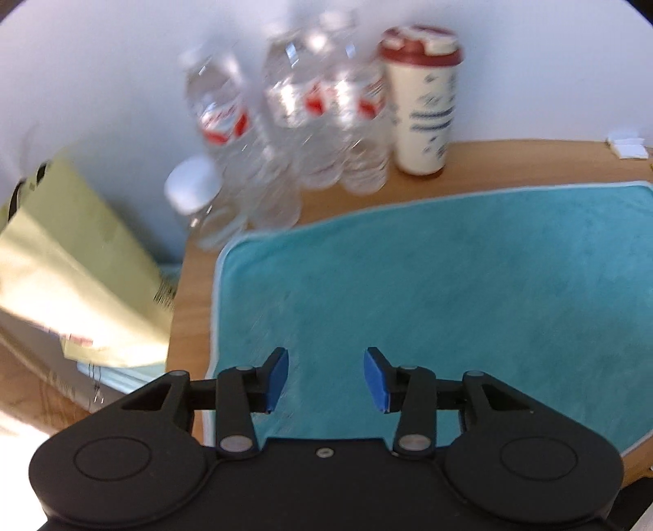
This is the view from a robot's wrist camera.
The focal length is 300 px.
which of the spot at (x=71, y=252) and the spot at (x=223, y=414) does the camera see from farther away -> The spot at (x=71, y=252)
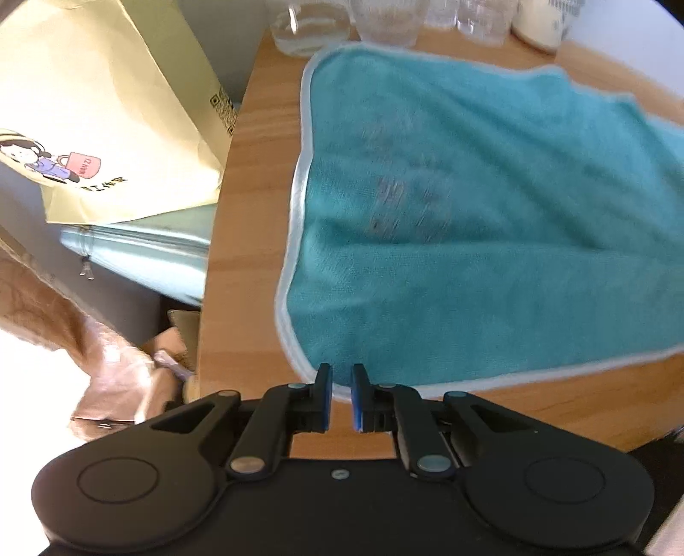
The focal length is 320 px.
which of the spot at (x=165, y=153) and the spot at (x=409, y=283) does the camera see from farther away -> The spot at (x=165, y=153)
